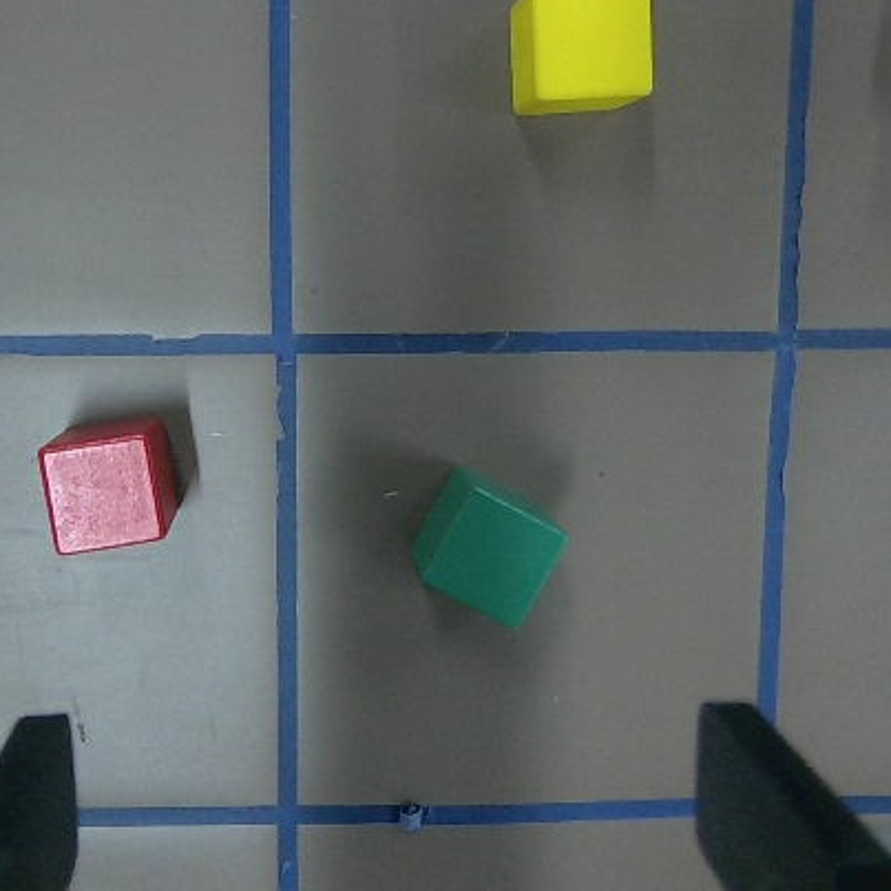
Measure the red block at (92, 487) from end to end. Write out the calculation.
Real span ≈ 5.8 cm
Edge pixels: (44, 495), (173, 475)
Span in the image = √((173 − 44)² + (495 − 475)²) = 131 px
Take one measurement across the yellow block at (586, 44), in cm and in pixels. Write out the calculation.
Real span ≈ 6.0 cm
Edge pixels: (510, 48), (652, 41)
Span in the image = √((652 − 510)² + (48 − 41)²) = 142 px
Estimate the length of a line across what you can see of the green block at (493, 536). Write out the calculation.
Real span ≈ 5.2 cm
Edge pixels: (461, 599), (515, 495)
Span in the image = √((515 − 461)² + (599 − 495)²) = 117 px
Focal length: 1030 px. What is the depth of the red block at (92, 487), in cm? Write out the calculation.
Depth = focal length × real span ÷ span in the image = 1030 × 5.8 ÷ 131 = 45.6 cm
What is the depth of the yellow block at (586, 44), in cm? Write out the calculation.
Depth = focal length × real span ÷ span in the image = 1030 × 6.0 ÷ 142 = 43.5 cm
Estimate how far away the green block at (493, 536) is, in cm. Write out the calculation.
Depth = focal length × real span ÷ span in the image = 1030 × 5.2 ÷ 117 = 45.8 cm
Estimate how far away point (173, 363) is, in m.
0.491
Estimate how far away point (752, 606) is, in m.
0.508
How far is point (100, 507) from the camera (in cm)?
45.1
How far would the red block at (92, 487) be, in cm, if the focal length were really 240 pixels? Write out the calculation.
Depth = focal length × real span ÷ span in the image = 240 × 5.8 ÷ 131 = 10.6 cm
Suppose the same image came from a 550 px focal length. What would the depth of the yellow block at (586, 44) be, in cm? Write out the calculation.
Depth = focal length × real span ÷ span in the image = 550 × 6.0 ÷ 142 = 23.2 cm
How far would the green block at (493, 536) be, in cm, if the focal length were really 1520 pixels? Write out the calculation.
Depth = focal length × real span ÷ span in the image = 1520 × 5.2 ÷ 117 = 67.6 cm
